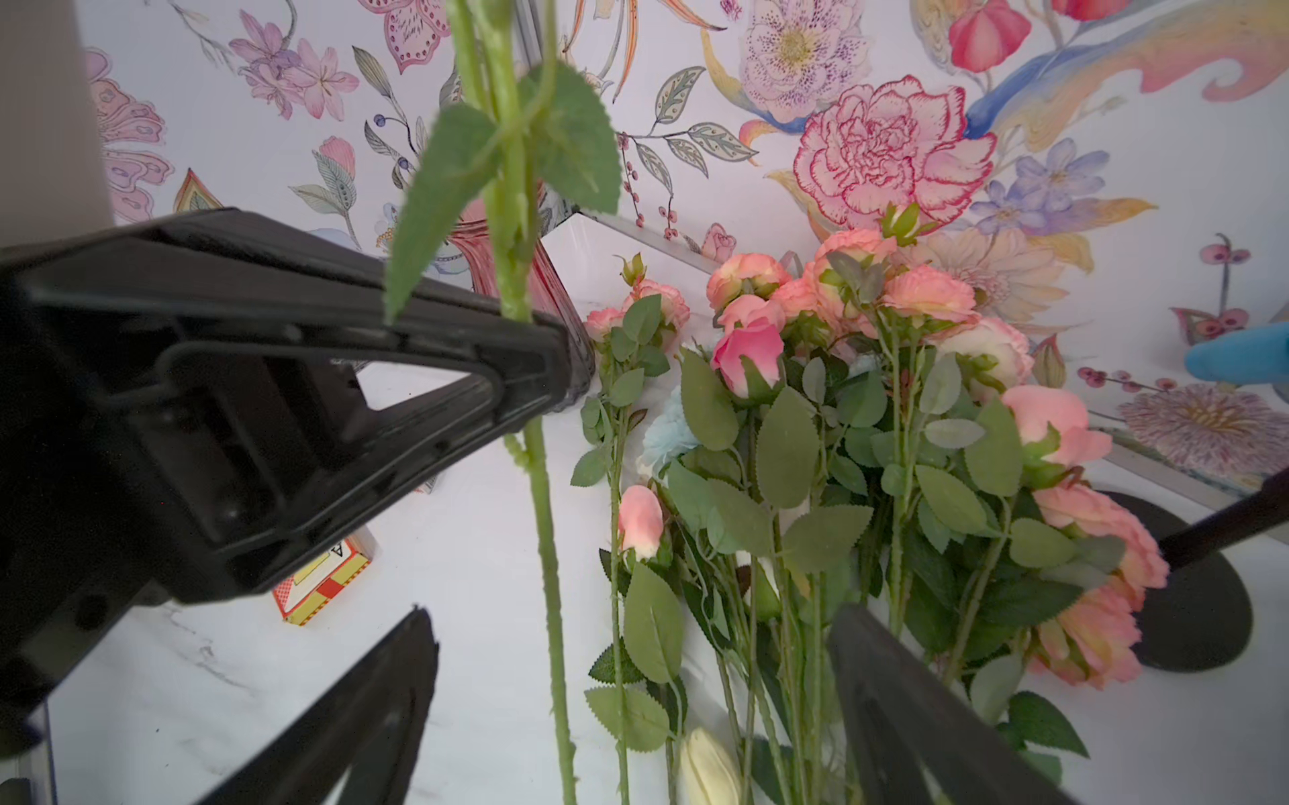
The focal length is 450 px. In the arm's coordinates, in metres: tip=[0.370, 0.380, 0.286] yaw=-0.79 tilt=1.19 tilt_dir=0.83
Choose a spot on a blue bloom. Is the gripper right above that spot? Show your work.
Blue bloom: pixel (1067, 180)
Spot straight below the gripper: (680, 755)
Offset right in the picture: about 0.297 m
Offset up in the picture: about 0.287 m
Picture right, in the arm's axes = (cos(yaw), sin(yaw)) = (cos(-0.79), sin(-0.79)) = (0.704, -0.710)
Picture up, in the arm's axes = (-sin(yaw), cos(yaw)) = (0.710, 0.704)
Move = offset right * picture right + offset up * picture up = 0.297 * (0.704, -0.710) + 0.287 * (0.710, 0.704) = (0.413, -0.009) m
Goal = tip + move = (0.370, 0.380) + (0.413, -0.009) = (0.783, 0.371) m
Distance to move = sqrt(0.413^2 + (-0.009)^2) = 0.413 m
Lined up (within 0.02 m)? 0.413 >= 0.02, so no
